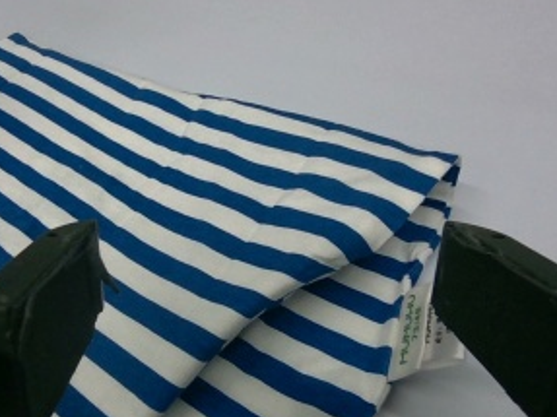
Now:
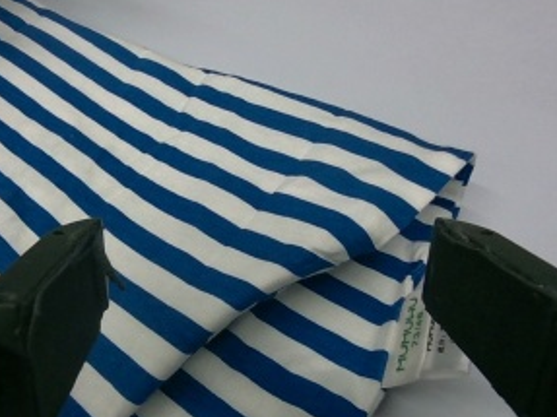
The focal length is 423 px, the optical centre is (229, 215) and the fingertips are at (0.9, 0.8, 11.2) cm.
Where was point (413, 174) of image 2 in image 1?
[402, 179]
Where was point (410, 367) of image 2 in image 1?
[411, 359]
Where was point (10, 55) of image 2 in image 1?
[18, 95]
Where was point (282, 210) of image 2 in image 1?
[282, 222]
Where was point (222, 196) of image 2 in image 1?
[225, 213]
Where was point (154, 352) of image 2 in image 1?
[172, 361]
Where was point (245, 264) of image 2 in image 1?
[252, 275]
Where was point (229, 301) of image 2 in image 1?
[239, 310]
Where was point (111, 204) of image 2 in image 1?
[122, 228]
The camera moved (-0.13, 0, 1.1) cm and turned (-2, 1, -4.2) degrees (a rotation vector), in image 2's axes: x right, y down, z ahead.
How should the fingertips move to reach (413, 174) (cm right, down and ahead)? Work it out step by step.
Match in image 1: (402, 179)
Lens distortion: small
Corrected for the turn = (402, 179) rotated by (2, -1, 4.2) degrees = (397, 177)
Parallax in x = 397 - 413 = -16 px
Pixels from centre = 397 - 229 = 168 px
Depth = (focal length * move right - pixels from centre * move ahead) / parallax = (423 * (-0.13) - 168 * 1.1) / (-16) = (-54.99 - 184.8) / (-16) = -239.79 / (-16) = 15.0 cm
Right of the camera = (x - centre x) * depth / focal length = (413 - 229) * 15.0 / 423 = 6.5 cm
Down from the camera = (y - centre y) * depth / focal length = (174 - 215) * 15.0 / 423 = -1.5 cm
Offset = (right, down, depth) - fingertips = (6.5, -1.5, 15.0) - (0.9, 0.8, 11.2) = (5.6, -2.3, 3.8) cm
Is that point where the fingertips would close? no
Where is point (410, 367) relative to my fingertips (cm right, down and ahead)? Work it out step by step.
Match in image 1: (411, 359)
Lens distortion: small
Corrected for the turn = (411, 359) rotated by (2, -1, 4.2) degrees = (390, 354)
Parallax in x = 390 - 410 = -20 px
Pixels from centre = 390 - 229 = 161 px
Depth = (focal length * move right - pixels from centre * move ahead) / parallax = (423 * (-0.13) - 161 * 1.1) / (-20) = (-54.99 - 177.1) / (-20) = -232.09 / (-20) = 11.6 cm
Right of the camera = (x - centre x) * depth / focal length = (410 - 229) * 11.6 / 423 = 5.0 cm
Down from the camera = (y - centre y) * depth / focal length = (367 - 215) * 11.6 / 423 = 4.2 cm
Offset = (right, down, depth) - fingertips = (5.0, 4.2, 11.6) - (0.9, 0.8, 11.2) = (4.1, 3.4, 0.4) cm
Is that point where the fingertips would close? no
